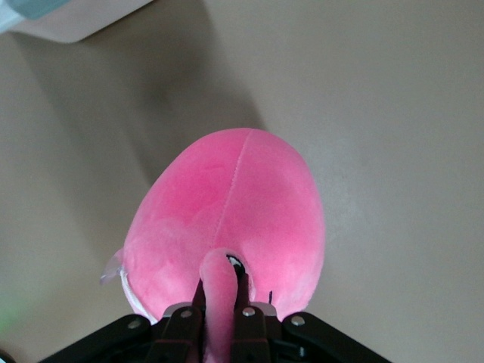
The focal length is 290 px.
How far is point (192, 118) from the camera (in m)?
0.402
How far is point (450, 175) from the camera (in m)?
0.390
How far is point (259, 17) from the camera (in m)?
0.370
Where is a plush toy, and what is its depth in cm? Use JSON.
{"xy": [237, 196], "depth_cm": 19.1}
